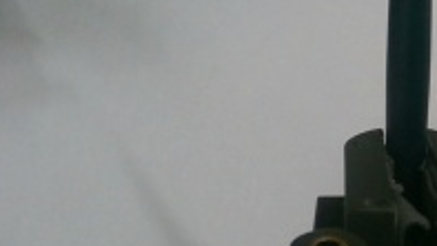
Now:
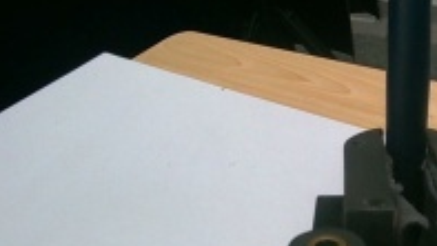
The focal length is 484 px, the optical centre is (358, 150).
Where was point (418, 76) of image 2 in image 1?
on the gripper
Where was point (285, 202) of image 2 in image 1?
out of view
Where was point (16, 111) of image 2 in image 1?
out of view
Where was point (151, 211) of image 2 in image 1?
out of view
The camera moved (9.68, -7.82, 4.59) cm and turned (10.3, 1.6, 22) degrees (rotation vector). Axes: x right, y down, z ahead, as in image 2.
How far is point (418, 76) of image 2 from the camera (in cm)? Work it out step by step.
Match in image 1: it moves with the camera, so can't triangulate
Depth by eye ≈ 9.4 cm
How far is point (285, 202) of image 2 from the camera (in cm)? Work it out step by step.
Match in image 1: out of view, so can't triangulate
Depth by eye ≈ 30.2 cm
